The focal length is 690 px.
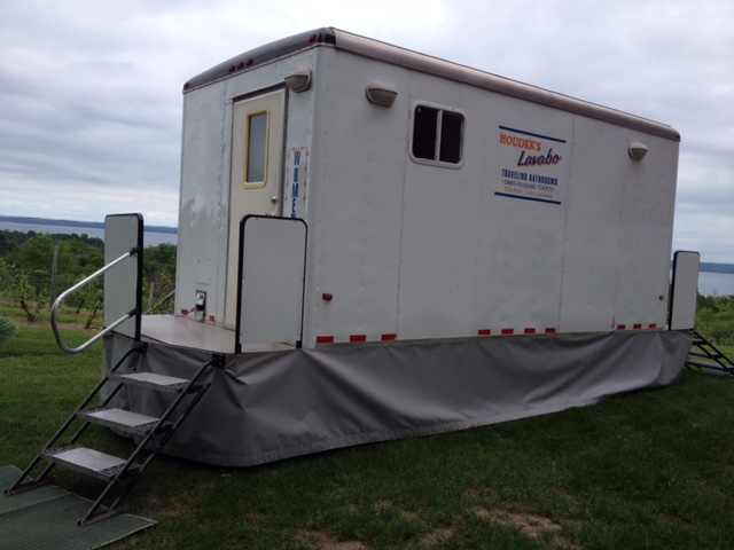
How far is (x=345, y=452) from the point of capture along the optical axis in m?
4.95

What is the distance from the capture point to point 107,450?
199 inches

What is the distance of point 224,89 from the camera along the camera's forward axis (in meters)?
5.75

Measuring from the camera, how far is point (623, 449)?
5270mm

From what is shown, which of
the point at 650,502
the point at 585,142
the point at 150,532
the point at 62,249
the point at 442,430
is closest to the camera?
the point at 150,532

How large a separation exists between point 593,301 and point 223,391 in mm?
3925

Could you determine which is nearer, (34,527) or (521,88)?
(34,527)

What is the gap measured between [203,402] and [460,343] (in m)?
2.16

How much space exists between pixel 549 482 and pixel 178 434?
2508mm

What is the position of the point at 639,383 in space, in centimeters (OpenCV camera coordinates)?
(285, 113, 723)

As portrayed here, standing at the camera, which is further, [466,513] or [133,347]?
[133,347]

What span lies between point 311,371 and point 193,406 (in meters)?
0.87

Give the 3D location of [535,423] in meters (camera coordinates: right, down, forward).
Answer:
(1.43, 1.26, 5.89)

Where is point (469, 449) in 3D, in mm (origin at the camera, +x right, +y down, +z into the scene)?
(756, 1289, 5102)

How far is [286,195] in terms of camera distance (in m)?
4.98

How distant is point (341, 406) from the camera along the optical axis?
196 inches

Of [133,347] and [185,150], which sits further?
[185,150]

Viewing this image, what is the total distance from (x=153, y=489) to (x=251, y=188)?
7.68ft

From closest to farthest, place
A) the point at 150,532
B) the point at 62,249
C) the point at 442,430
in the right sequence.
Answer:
1. the point at 150,532
2. the point at 442,430
3. the point at 62,249

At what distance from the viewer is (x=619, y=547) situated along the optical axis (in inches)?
144

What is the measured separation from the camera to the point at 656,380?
7441 millimetres

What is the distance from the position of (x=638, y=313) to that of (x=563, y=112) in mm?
2361

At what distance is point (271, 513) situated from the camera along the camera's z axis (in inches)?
155
